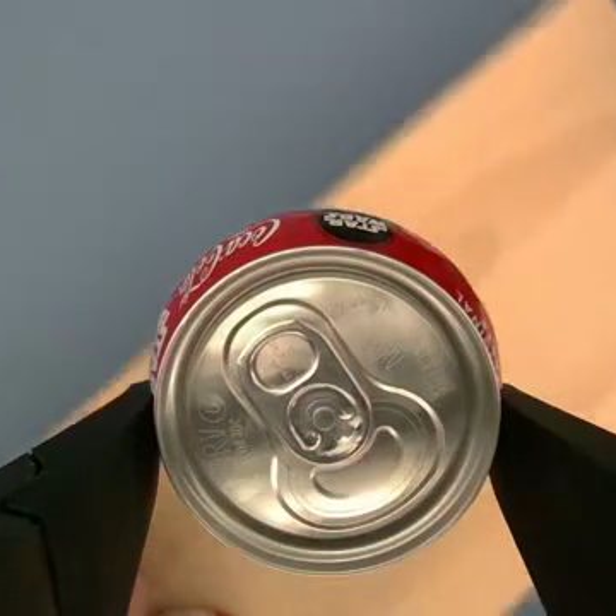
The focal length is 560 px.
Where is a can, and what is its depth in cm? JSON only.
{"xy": [325, 365], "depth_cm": 9.1}
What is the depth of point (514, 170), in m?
0.253
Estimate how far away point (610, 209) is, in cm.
26.1
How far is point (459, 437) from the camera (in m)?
0.091
